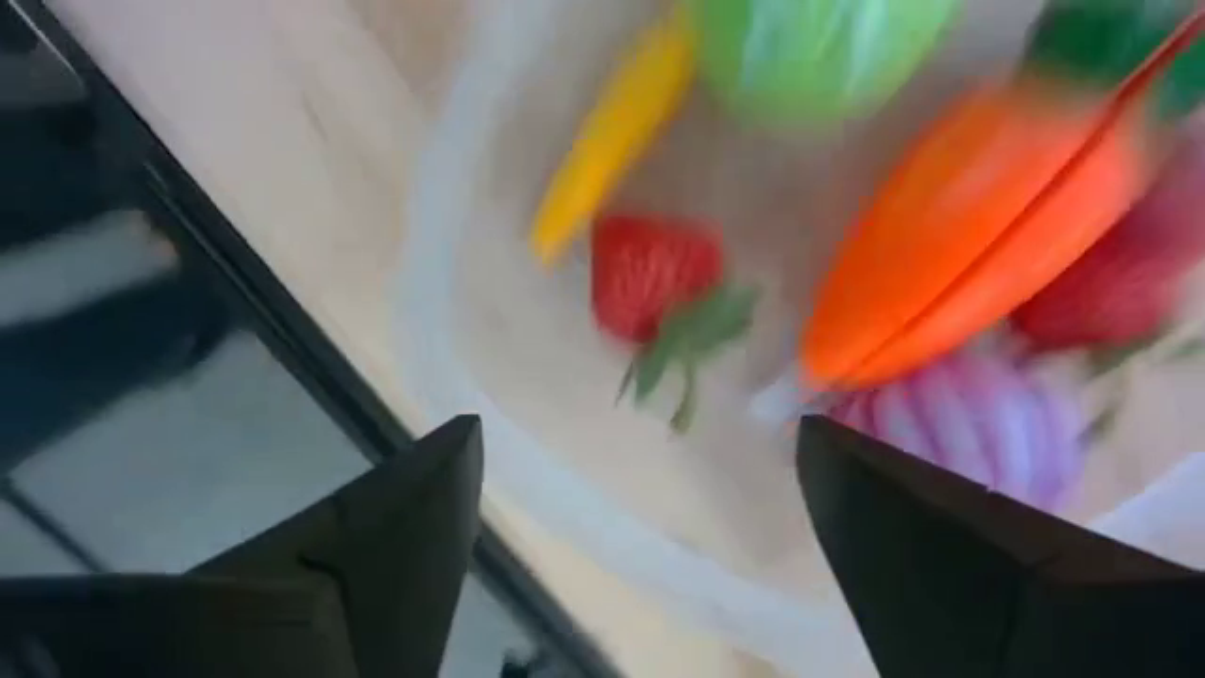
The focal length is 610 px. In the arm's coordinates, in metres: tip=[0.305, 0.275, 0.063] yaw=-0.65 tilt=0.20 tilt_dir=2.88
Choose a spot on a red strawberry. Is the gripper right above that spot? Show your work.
Red strawberry: at (659, 255)
Spot straight below the gripper: (681, 330)
Error right in the picture ≈ -0.006 m
Error up in the picture ≈ 0.019 m
Picture right, in the arm's axes = (cos(yaw), sin(yaw)) = (cos(-0.65), sin(-0.65)) = (0.796, -0.605)
Picture up, in the arm's axes = (-sin(yaw), cos(yaw)) = (0.605, 0.796)
Move = error right × picture right + error up × picture up = -0.006 × (0.796, -0.605) + 0.019 × (0.605, 0.796) = (0.007, 0.019) m
Goal = tip + move = (0.305, 0.275) + (0.007, 0.019) = (0.312, 0.294) m
Distance to move = √(0.007² + 0.019²) = 0.02025 m
Lined up (within 0.02 m)? 0.02025 ≥ 0.02, so no
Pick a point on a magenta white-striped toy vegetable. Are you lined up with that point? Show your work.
Magenta white-striped toy vegetable: at (968, 413)
Spot straight below the gripper: (681, 330)
Error right in the picture ≈ 0.068 m
Error up in the picture ≈ -0.012 m
Picture right, in the arm's axes = (cos(yaw), sin(yaw)) = (cos(-0.65), sin(-0.65)) = (0.796, -0.605)
Picture up, in the arm's axes = (-sin(yaw), cos(yaw)) = (0.605, 0.796)
Move = error right × picture right + error up × picture up = 0.068 × (0.796, -0.605) + (-0.012) × (0.605, 0.796) = (0.047, -0.051) m
Goal = tip + move = (0.305, 0.275) + (0.047, -0.051) = (0.352, 0.224) m
Distance to move = √(0.047² + (-0.051)²) = 0.069 m
Lined up (within 0.02 m)? 0.069 ≥ 0.02, so no
